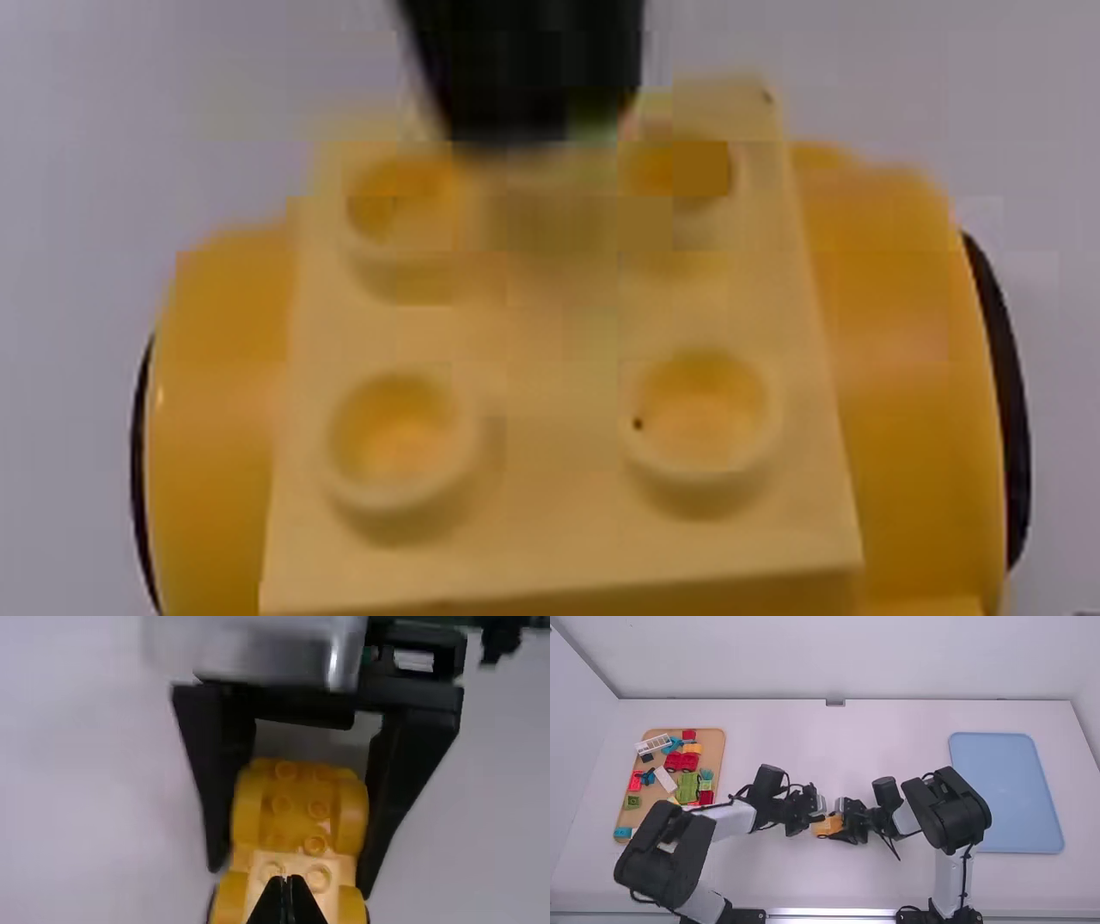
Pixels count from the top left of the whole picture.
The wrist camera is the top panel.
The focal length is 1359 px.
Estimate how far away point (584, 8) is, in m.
0.062
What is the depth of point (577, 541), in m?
0.072
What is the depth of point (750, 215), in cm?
8.2
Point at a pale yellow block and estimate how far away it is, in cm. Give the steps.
Location: (556, 575)
Edge pixels: (275, 458), (829, 377)
Apparent size = √((829 - 275)² + (458 - 377)²) = 560 px
Physical size ≈ 3.1 cm
Distance from the camera = focal length · physical size / apparent size = 1359 · 3.1 / 560 = 7.5 cm
